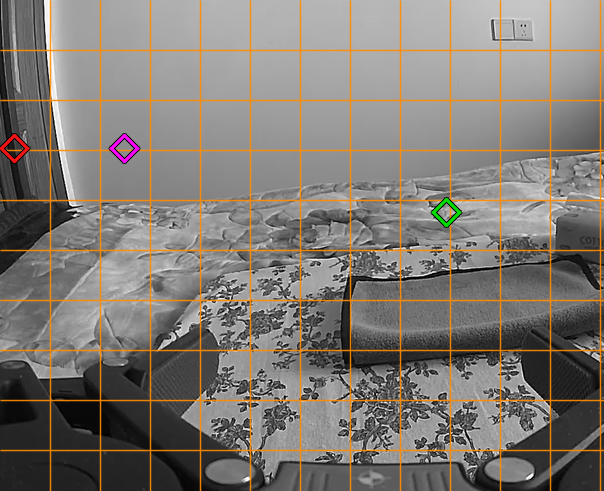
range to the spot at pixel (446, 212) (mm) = 896
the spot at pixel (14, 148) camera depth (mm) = 897
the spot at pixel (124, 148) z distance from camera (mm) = 1884
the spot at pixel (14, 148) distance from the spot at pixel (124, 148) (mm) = 1013
